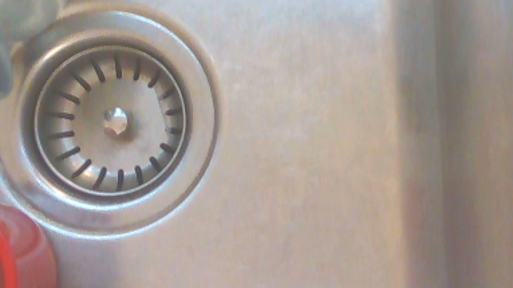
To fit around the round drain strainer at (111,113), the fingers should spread 8 cm.
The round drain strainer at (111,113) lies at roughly 41 cm from the camera.
